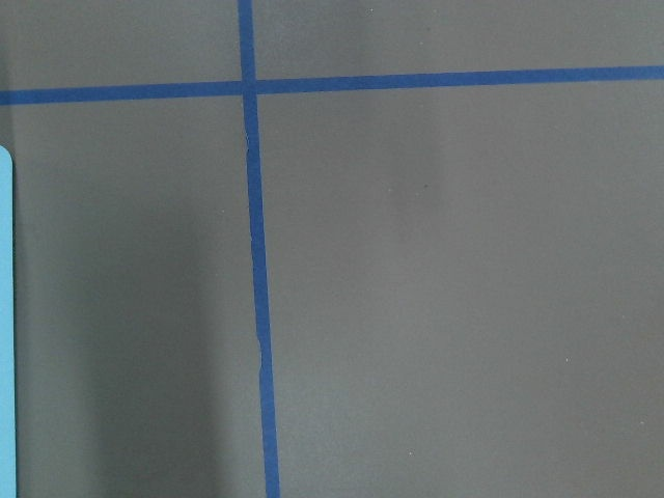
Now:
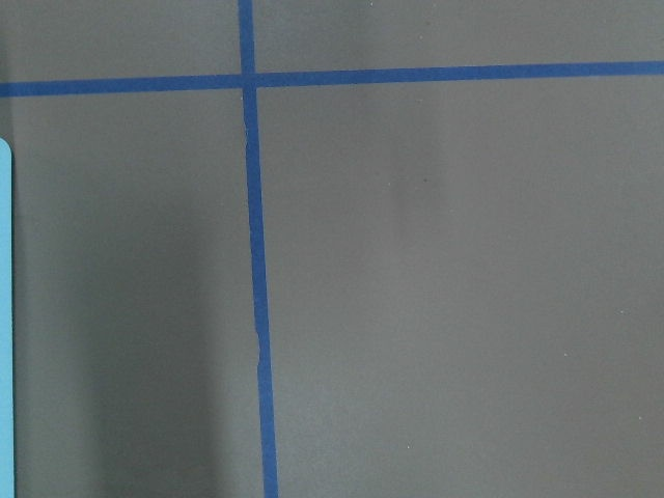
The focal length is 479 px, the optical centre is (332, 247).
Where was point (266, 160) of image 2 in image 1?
[266, 166]
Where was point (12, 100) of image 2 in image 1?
[13, 108]
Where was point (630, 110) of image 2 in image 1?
[631, 115]
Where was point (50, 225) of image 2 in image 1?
[51, 233]
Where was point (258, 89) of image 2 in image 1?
[259, 96]
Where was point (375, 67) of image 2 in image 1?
[375, 74]
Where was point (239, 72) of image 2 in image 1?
[239, 79]
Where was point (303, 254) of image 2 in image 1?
[304, 261]
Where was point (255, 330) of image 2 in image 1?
[257, 337]
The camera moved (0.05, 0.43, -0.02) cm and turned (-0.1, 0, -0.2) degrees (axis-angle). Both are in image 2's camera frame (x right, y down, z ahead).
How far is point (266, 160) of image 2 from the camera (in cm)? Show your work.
Match in image 1: (266, 166)
Lens distortion: small
Corrected for the turn = (266, 166) rotated by (0.1, 0, 0.2) degrees = (266, 165)
Shift in y = 165 - 160 = 5 px, too small to triangulate
Estimated depth ≈ 34.6 cm
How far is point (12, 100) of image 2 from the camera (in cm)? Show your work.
Match in image 1: (13, 108)
Lens distortion: small
Corrected for the turn = (13, 108) rotated by (0.1, 0, 0.2) degrees = (13, 106)
Shift in y = 106 - 100 = 6 px, too small to triangulate
Estimated depth ≈ 33.3 cm
